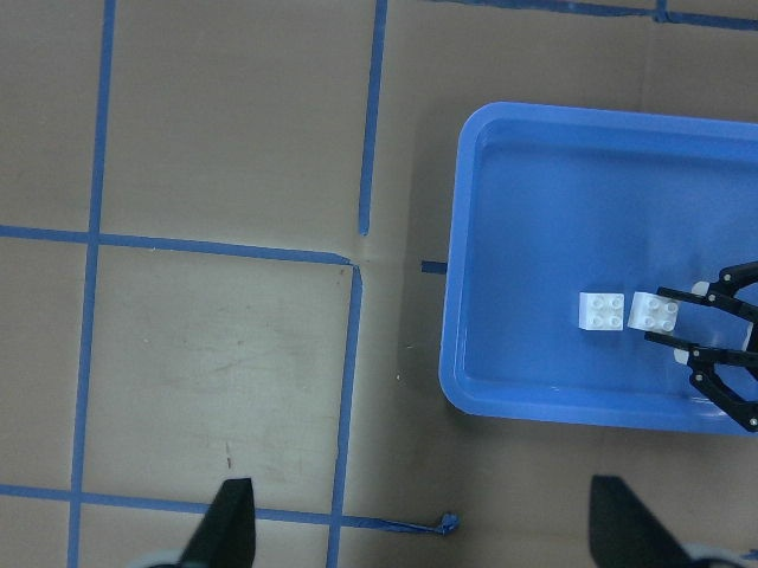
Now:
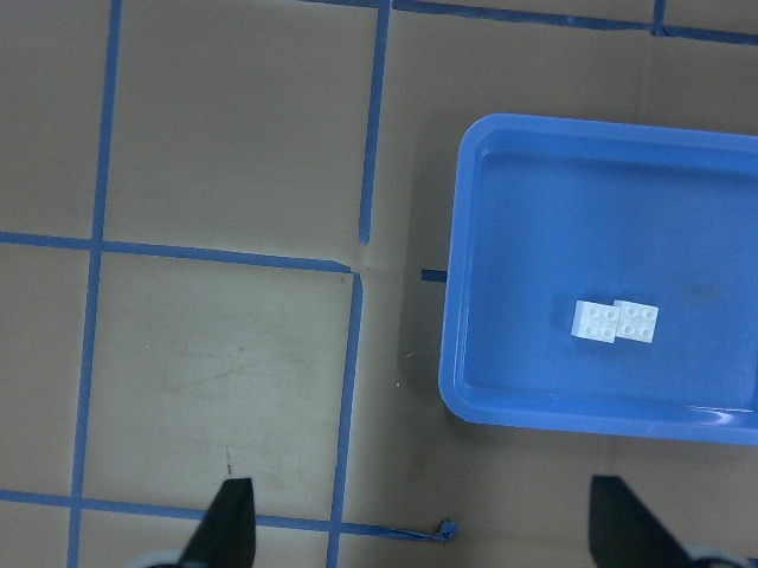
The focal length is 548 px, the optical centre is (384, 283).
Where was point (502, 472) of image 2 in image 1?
[504, 465]
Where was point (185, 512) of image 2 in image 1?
[185, 506]
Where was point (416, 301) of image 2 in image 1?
[416, 292]
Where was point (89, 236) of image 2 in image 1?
[86, 229]
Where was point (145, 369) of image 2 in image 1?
[143, 363]
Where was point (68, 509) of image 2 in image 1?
[67, 503]
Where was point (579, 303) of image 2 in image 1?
[583, 295]
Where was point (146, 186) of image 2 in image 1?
[143, 178]
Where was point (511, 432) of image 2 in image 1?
[512, 424]
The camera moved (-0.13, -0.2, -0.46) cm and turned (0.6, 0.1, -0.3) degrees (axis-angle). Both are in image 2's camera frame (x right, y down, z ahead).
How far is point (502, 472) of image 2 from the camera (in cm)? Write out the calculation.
Same point in image 1: (504, 465)
Lens distortion: small
Corrected for the turn = (504, 465) rotated by (-0.6, -0.1, 0.3) degrees = (502, 472)
Disparity in x = 502 - 502 = 0 px, too small to triangulate
Estimated depth ≈ 50.7 cm
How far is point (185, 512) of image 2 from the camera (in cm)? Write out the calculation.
Same point in image 1: (185, 506)
Lens distortion: small
Corrected for the turn = (185, 506) rotated by (-0.6, -0.1, 0.3) degrees = (182, 512)
Disparity in x = 182 - 185 = -3 px, too small to triangulate
Estimated depth ≈ 51.2 cm
